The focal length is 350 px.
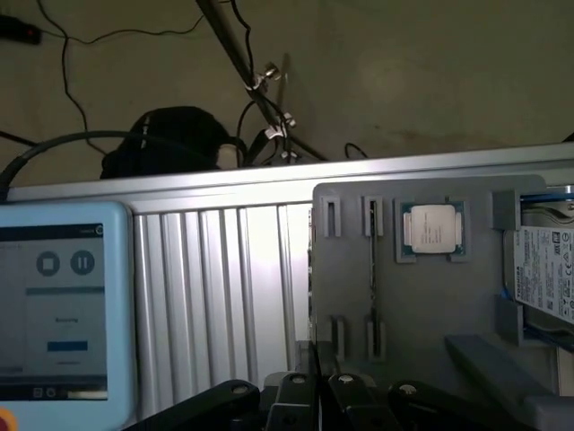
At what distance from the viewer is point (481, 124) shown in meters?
1.137

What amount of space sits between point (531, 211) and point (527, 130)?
1.073 metres

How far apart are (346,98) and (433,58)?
1.027 feet

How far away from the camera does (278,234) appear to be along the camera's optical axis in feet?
1.126

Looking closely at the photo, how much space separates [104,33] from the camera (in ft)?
4.139

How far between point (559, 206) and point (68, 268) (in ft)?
1.334

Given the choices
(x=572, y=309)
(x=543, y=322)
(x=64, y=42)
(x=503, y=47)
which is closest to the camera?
(x=572, y=309)

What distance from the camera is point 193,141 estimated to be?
108.0 cm

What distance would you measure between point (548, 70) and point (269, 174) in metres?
1.238

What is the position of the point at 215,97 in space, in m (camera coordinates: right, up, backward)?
(-0.244, 0.421, -1.214)

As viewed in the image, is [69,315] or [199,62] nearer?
[69,315]

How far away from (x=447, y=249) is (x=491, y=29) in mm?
1183

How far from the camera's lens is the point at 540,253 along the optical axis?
257mm

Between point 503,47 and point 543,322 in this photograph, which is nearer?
point 543,322

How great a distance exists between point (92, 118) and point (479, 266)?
4.394 feet

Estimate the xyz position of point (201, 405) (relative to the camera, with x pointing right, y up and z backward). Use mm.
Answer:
(-22, -48, -90)

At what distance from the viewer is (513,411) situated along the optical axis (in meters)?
0.206

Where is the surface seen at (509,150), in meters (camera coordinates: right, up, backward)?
(0.207, 0.064, -0.323)

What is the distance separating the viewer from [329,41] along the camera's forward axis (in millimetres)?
1187

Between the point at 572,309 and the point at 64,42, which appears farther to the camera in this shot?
the point at 64,42

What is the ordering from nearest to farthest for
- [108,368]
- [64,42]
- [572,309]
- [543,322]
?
[572,309] < [543,322] < [108,368] < [64,42]

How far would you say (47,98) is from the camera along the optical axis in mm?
1273

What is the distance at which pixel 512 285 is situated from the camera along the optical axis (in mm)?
295
